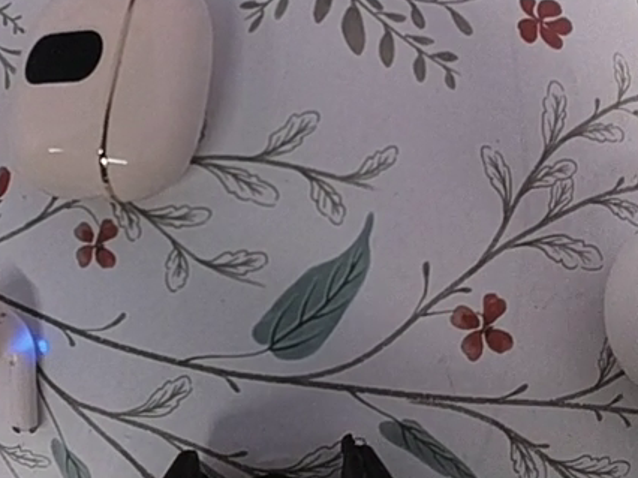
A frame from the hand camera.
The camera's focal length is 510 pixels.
range point x=17, y=201 to point x=226, y=351 (cm)	6.4
depth reading for point x=376, y=153 (cm)	11.1
point x=524, y=90 distance to camera (cm)	11.4
point x=226, y=351 camera range (cm)	10.4
sensor-to-point x=414, y=65 distance (cm)	11.5
